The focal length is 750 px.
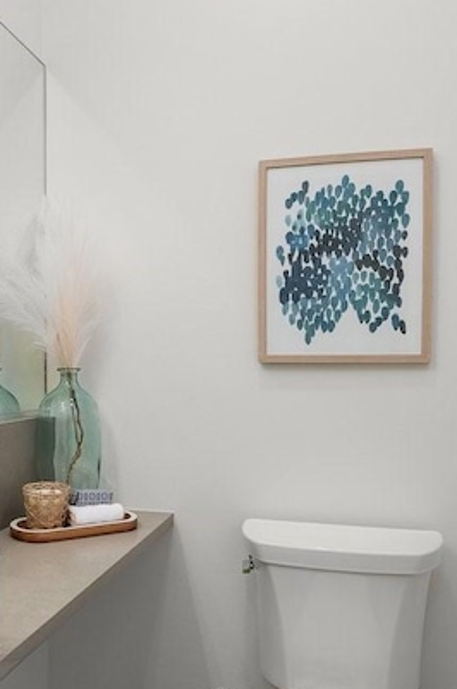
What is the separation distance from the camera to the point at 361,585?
5.16 ft

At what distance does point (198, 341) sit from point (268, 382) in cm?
20

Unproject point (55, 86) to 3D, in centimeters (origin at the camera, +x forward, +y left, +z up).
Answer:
(199, 46, 68)

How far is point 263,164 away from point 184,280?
1.10ft

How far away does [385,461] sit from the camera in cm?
176

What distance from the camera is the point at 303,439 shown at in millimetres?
1803

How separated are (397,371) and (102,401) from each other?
737mm

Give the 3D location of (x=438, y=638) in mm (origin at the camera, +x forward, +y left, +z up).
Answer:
(1745, -484, -685)

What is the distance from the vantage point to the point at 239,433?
1.84 m

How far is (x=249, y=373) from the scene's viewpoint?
1.83m

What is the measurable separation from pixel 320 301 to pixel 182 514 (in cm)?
63

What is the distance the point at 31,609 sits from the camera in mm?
1171

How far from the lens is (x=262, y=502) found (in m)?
1.82

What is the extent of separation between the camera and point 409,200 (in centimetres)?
176

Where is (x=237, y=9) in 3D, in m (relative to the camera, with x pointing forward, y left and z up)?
(1.87, -0.02, 0.81)

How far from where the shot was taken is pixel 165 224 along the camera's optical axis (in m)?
1.89

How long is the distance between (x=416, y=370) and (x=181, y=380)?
56 cm

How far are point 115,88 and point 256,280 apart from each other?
0.62m
